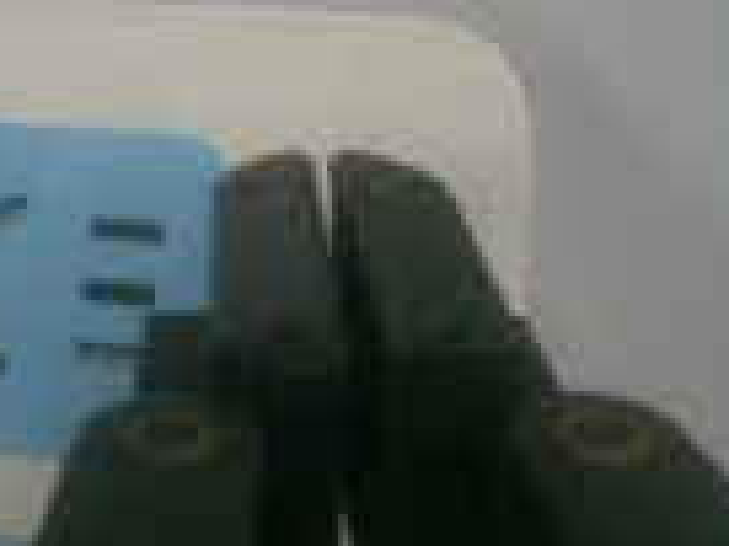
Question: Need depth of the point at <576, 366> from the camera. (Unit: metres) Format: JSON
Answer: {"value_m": 0.15}

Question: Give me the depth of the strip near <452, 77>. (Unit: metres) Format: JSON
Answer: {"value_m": 0.13}

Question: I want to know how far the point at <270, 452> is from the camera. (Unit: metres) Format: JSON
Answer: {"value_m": 0.08}

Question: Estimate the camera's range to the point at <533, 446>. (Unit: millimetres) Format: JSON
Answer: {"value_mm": 72}

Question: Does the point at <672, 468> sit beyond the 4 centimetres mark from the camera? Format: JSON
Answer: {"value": true}

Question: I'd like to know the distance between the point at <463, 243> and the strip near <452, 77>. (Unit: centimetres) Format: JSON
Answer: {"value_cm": 4}

